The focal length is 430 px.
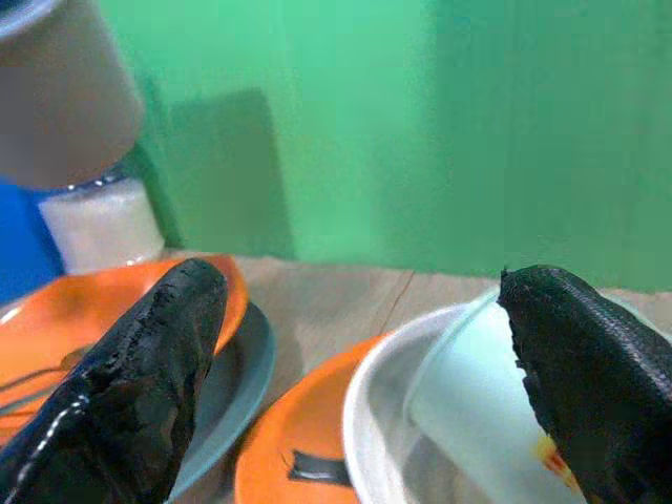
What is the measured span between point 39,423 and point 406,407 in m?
0.150

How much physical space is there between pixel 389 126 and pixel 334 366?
0.196 meters

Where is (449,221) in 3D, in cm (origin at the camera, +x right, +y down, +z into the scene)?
(9.7, -2.2, 36.0)

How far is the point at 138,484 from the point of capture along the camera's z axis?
62 millimetres

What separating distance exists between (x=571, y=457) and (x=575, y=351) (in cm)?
2.0

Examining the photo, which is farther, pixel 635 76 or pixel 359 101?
pixel 359 101

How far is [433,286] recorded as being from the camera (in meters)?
0.370

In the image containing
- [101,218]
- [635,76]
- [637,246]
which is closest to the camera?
[635,76]

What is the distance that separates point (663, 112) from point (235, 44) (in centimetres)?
32.8

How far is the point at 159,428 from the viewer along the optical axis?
6.4 cm

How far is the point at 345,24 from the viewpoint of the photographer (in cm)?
32.7

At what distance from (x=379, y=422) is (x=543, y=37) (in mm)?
262

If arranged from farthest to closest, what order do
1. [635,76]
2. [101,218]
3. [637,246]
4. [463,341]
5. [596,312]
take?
[101,218] > [637,246] > [635,76] > [463,341] > [596,312]

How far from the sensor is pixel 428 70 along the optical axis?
0.316 m

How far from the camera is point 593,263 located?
0.325 metres

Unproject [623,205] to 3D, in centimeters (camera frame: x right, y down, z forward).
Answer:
(20.5, -3.0, 30.0)

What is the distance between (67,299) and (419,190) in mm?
291

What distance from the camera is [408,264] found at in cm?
39.4

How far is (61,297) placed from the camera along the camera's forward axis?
320 mm

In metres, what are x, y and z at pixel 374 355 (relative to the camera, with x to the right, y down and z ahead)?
(0.018, 0.051, 0.198)

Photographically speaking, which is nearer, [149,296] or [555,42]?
[149,296]

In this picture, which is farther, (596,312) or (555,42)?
(555,42)

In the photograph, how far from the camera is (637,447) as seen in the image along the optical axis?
0.061 metres
